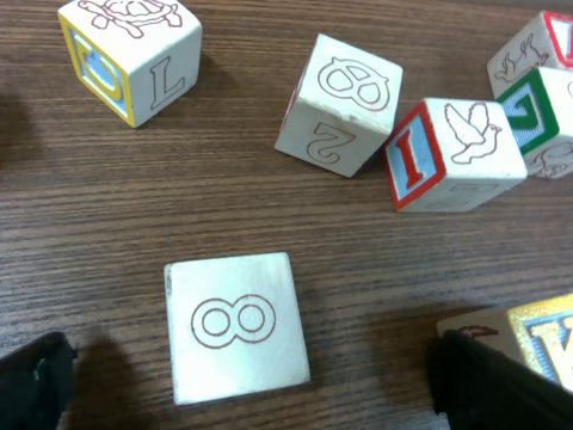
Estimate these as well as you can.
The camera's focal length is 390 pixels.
The camera sees the point at (x=437, y=127) at a depth of one hundred twenty-seven millimetres.
Looking through the camera, the point at (x=257, y=344) is about eighty-nine millimetres away.
The distance from the camera to the point at (x=118, y=24) is one hundred eleven millimetres.
In terms of distance to the camera, between the point at (x=267, y=30) and the point at (x=80, y=293) the larger belongs to the point at (x=267, y=30).
The camera is separated from the point at (x=124, y=103) by one hundred twenty-one millimetres.
The z-distance from the camera to the point at (x=413, y=366) is one hundred twenty-seven millimetres.
From the point at (x=118, y=24) to the point at (x=80, y=293) it is eighty millimetres.
